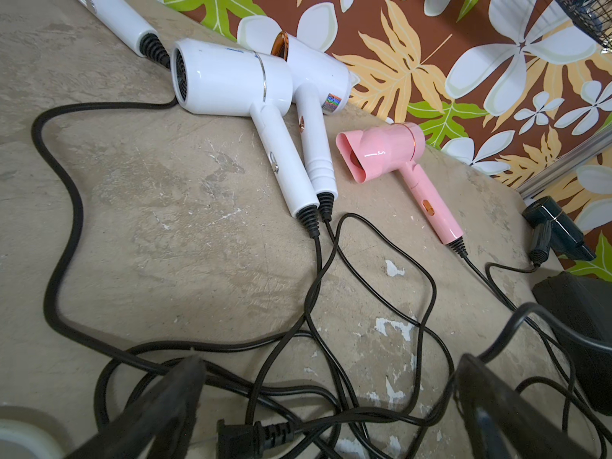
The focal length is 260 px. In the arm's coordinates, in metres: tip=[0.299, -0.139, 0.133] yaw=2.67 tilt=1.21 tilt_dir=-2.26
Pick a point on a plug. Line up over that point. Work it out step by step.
Plug: at (244, 440)
Where the gripper would land: (251, 405)
Offset right in the picture ≈ -0.004 m
Offset up in the picture ≈ -0.018 m
Picture right, in the arm's axes = (cos(yaw), sin(yaw)) = (cos(2.67), sin(2.67)) = (-0.891, 0.454)
Picture up, in the arm's axes = (-sin(yaw), cos(yaw)) = (-0.454, -0.891)
Move = offset right × picture right + offset up × picture up = -0.004 × (-0.891, 0.454) + (-0.018) × (-0.454, -0.891) = (0.012, 0.014) m
New position = tip + move = (0.299, -0.139) + (0.012, 0.014) = (0.311, -0.125) m
Length of the move = √(0.012² + 0.014²) = 0.018 m
Lined up to begin with (within 0.02 m)? 0.018 < 0.02, so yes
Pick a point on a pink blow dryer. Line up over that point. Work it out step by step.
Pink blow dryer: at (377, 150)
Where the gripper would land: (251, 405)
Offset right in the picture ≈ 0.103 m
Offset up in the picture ≈ 0.268 m
Picture right, in the arm's axes = (cos(yaw), sin(yaw)) = (cos(2.67), sin(2.67)) = (-0.891, 0.454)
Picture up, in the arm's axes = (-sin(yaw), cos(yaw)) = (-0.454, -0.891)
Move = offset right × picture right + offset up × picture up = 0.103 × (-0.891, 0.454) + 0.268 × (-0.454, -0.891) = (-0.213, -0.192) m
New position = tip + move = (0.299, -0.139) + (-0.213, -0.192) = (0.086, -0.331) m
Length of the move = √((-0.213)² + (-0.192)²) = 0.287 m
Lined up to begin with (within 0.02 m)? 0.287 ≥ 0.02, so no
